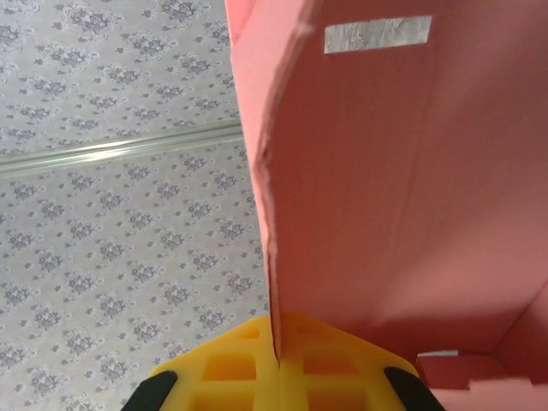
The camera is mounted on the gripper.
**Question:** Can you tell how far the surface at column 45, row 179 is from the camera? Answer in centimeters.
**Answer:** 76.7 centimeters.

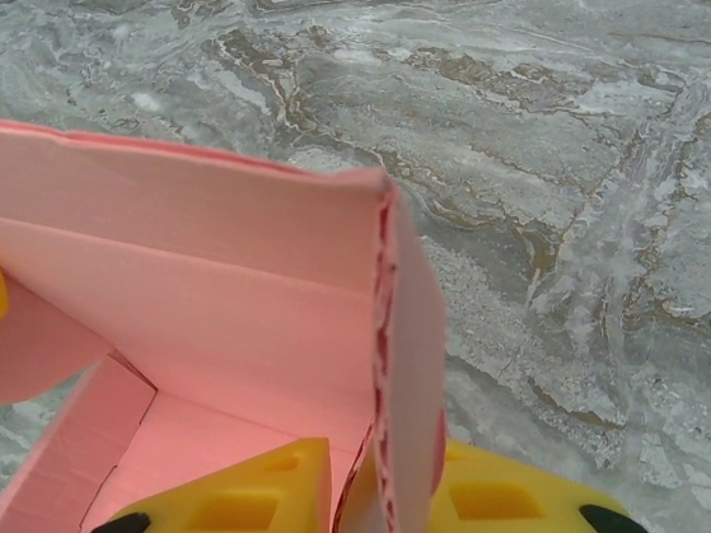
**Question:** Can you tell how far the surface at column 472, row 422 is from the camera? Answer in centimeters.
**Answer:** 20.7 centimeters.

